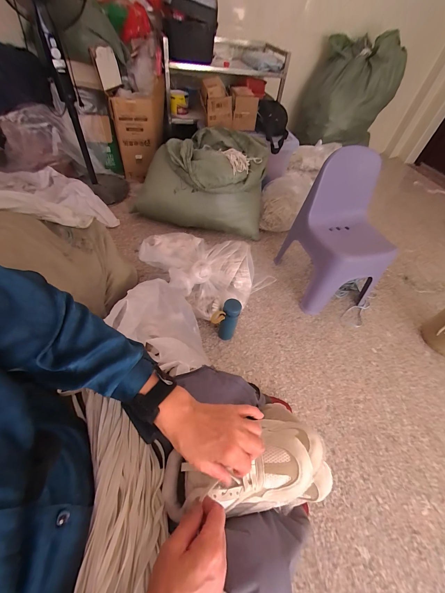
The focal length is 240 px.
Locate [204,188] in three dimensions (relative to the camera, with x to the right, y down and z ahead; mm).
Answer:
(-90, -530, 1187)

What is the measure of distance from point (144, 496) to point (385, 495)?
0.792 metres

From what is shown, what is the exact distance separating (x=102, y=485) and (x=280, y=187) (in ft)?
4.651

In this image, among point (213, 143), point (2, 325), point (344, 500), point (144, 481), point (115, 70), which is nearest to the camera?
point (2, 325)

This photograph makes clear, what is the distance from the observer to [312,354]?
100.7cm

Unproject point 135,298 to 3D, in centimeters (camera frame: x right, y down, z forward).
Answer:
(-25.0, 0.4, 69.0)

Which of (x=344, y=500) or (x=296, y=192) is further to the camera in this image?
(x=296, y=192)

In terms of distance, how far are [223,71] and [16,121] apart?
4.272 feet

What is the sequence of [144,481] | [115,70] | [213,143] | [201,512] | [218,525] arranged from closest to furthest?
1. [218,525]
2. [201,512]
3. [144,481]
4. [213,143]
5. [115,70]

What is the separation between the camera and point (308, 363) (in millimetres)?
980

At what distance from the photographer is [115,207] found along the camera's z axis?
1483 millimetres

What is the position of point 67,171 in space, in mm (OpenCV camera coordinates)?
(-1046, -843, 1623)

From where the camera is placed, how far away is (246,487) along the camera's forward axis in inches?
13.52

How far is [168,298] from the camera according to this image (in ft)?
2.963

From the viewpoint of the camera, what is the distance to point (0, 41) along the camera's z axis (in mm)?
1567

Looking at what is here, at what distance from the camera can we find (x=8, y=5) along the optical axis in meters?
1.263

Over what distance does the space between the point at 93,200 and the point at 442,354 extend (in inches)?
76.20

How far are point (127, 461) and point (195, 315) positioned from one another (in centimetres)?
65.1

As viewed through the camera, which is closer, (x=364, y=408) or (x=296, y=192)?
(x=364, y=408)

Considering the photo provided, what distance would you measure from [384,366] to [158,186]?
142.5 cm

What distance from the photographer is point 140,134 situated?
55.34 inches

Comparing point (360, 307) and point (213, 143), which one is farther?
point (213, 143)

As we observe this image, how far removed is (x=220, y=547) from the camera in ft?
0.829
